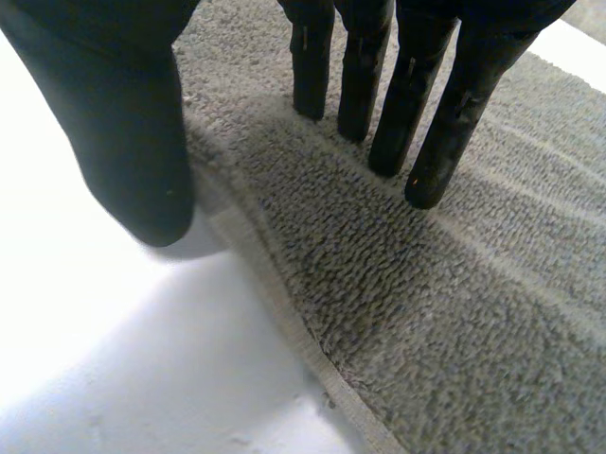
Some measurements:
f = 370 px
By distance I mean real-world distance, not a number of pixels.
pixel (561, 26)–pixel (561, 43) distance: 0.08m
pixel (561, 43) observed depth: 0.53m
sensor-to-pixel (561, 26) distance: 0.58m
